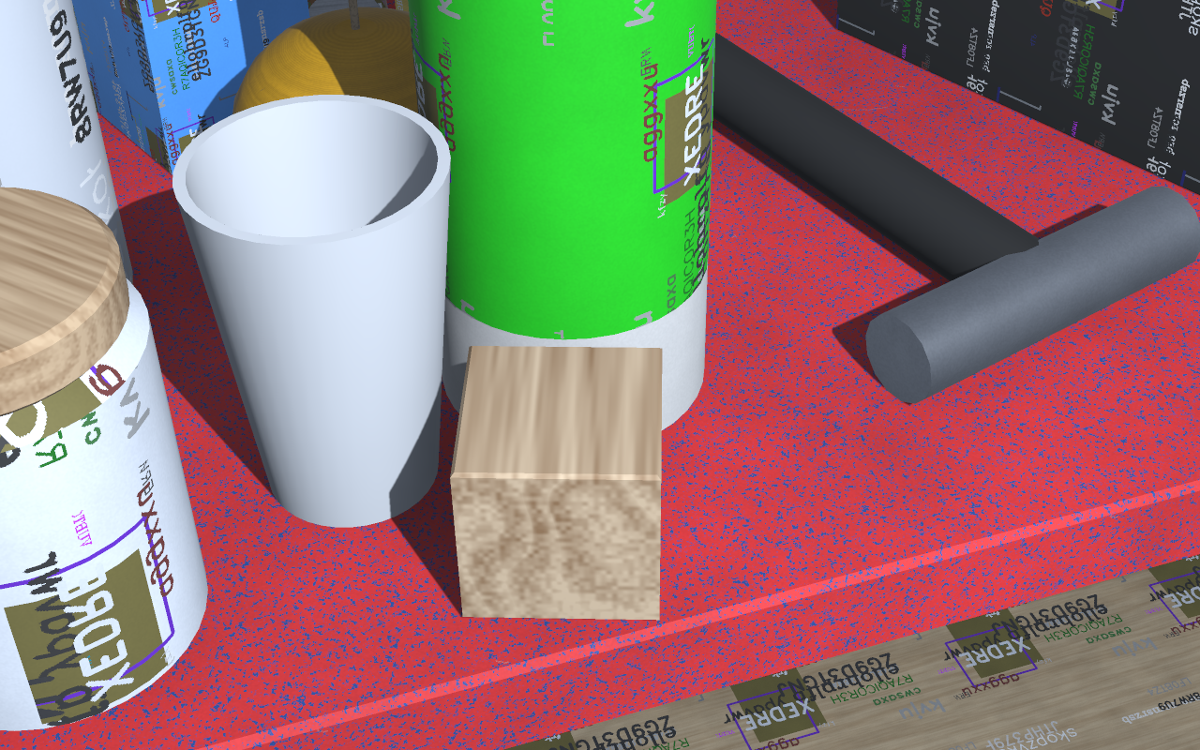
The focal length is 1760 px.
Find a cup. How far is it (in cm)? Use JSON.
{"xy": [329, 300], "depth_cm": 40.4}
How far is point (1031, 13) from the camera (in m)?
0.59
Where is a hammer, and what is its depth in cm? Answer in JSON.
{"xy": [952, 236], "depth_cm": 52.3}
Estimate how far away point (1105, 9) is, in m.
0.57
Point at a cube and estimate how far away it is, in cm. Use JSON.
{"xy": [559, 483], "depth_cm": 40.4}
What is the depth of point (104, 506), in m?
0.38
